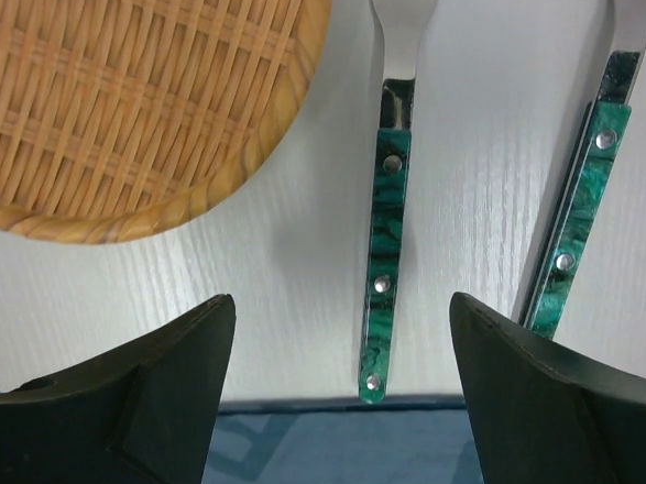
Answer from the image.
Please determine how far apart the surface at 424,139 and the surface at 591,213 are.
About 68 mm
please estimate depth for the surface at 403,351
About 185 mm
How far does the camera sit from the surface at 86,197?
About 157 mm
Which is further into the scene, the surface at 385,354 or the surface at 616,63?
The surface at 385,354
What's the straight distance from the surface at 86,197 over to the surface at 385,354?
About 130 mm
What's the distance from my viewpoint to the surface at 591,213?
About 156 mm
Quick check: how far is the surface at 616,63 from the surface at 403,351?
About 134 mm
